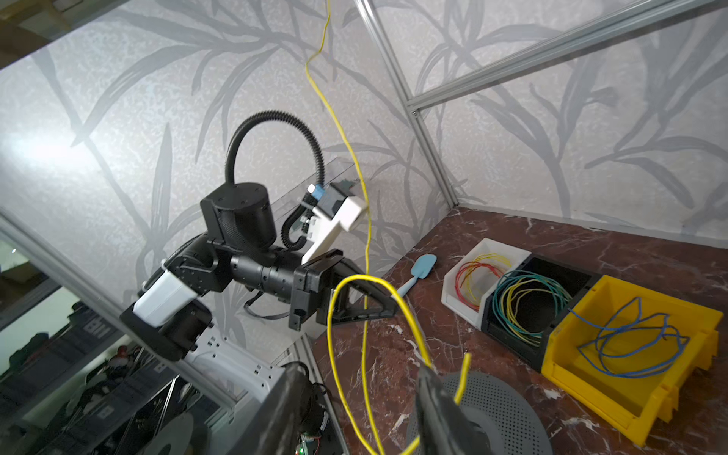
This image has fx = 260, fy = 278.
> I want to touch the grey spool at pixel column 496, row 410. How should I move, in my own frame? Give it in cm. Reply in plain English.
21.6 cm to the right, 31.0 cm down and 16.4 cm forward in the hand's frame.
